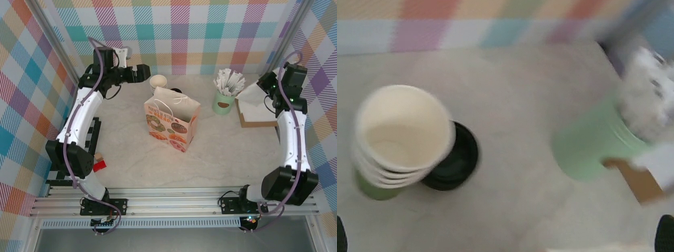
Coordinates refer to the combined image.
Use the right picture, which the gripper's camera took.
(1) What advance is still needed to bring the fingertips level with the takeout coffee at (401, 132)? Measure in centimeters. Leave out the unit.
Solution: 25.3
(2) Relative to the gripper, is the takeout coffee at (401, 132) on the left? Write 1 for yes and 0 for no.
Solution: 1
